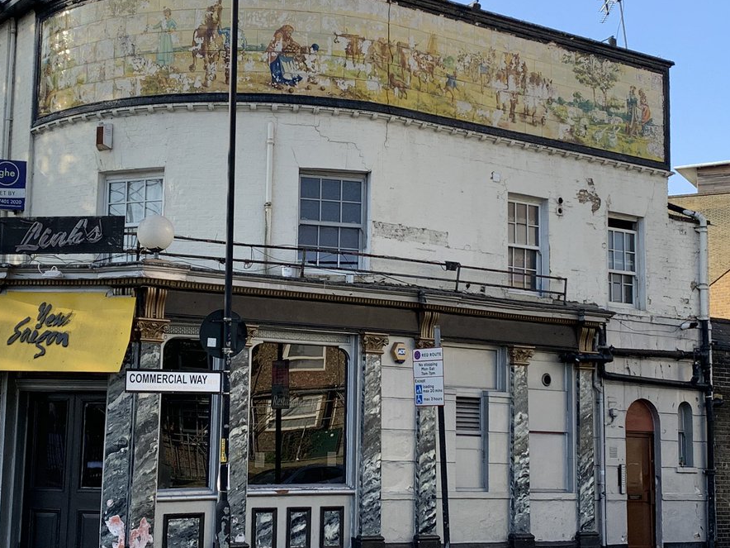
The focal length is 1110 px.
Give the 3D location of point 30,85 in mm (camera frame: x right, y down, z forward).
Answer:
(-5503, -3096, 18088)

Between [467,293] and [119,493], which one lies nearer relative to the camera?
[119,493]

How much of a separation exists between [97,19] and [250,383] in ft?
20.5

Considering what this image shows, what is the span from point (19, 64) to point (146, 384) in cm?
736

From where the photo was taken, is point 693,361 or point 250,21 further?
point 693,361

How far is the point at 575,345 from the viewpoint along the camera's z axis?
19.2 meters

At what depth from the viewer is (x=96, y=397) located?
15.9 m

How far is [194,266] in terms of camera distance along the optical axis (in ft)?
51.7

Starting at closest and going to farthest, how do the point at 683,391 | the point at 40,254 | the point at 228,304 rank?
the point at 228,304
the point at 40,254
the point at 683,391

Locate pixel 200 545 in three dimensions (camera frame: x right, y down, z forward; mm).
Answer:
(-2297, 3790, 15430)

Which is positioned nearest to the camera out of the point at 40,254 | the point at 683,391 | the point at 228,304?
the point at 228,304

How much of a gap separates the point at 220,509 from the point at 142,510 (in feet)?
6.68

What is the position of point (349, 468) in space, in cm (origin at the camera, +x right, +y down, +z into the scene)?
(-23, 295, 1694)

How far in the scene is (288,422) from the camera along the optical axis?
16617 millimetres

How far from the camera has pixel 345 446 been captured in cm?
1698

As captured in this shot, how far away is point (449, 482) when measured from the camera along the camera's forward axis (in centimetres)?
1778

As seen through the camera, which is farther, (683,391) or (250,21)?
(683,391)

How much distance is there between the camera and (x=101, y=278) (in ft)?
49.9

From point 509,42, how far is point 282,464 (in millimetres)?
8283

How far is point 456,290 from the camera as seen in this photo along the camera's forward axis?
57.8 feet

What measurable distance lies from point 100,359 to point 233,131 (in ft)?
11.8

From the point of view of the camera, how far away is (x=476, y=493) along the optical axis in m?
17.9

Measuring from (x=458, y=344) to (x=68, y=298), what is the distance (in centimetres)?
628
